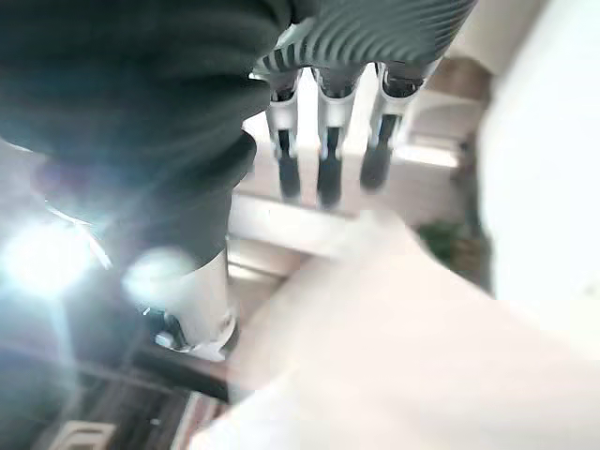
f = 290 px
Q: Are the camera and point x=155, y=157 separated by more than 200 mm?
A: No
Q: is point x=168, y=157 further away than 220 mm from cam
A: No
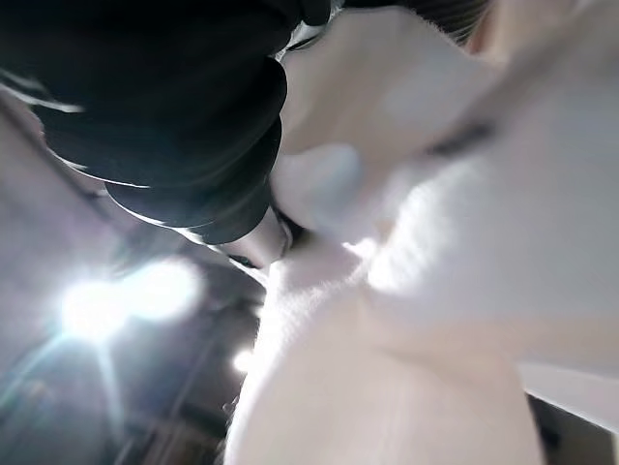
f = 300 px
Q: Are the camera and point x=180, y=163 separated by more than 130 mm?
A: No
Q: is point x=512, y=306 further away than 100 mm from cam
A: No
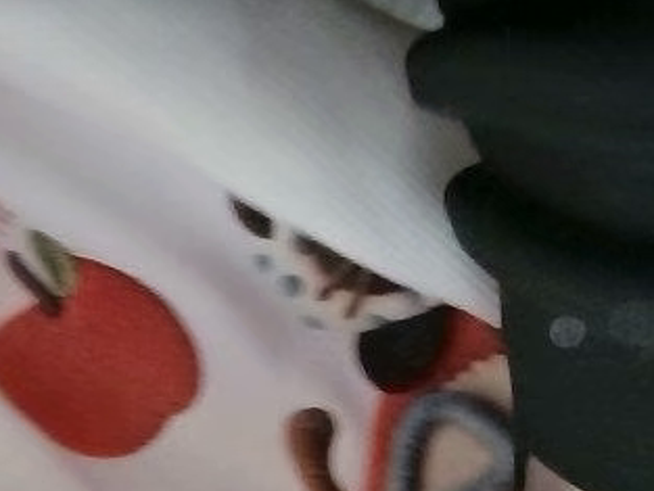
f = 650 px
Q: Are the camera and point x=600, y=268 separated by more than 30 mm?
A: Yes
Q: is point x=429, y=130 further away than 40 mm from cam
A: Yes
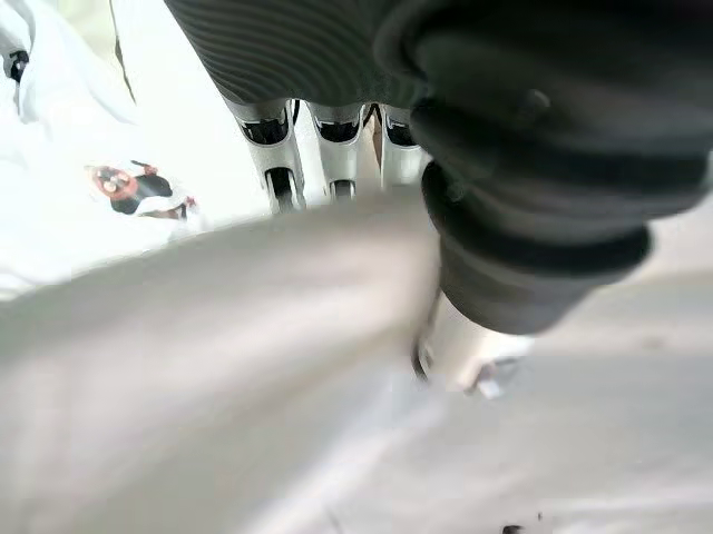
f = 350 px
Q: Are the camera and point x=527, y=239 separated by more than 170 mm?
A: No
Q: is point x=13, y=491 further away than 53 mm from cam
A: Yes
